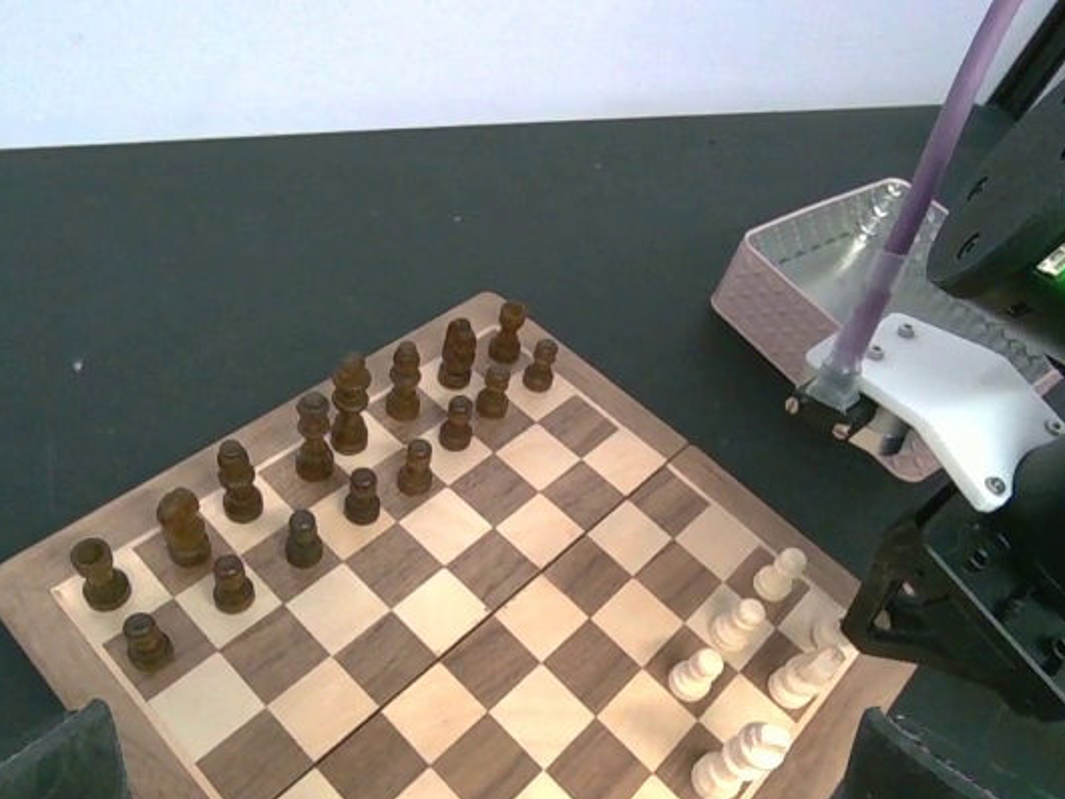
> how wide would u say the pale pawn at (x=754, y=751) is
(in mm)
18
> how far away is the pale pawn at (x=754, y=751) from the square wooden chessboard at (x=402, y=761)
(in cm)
12.3
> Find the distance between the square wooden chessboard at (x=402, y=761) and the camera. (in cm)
28.7
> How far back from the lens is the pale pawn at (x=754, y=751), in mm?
263
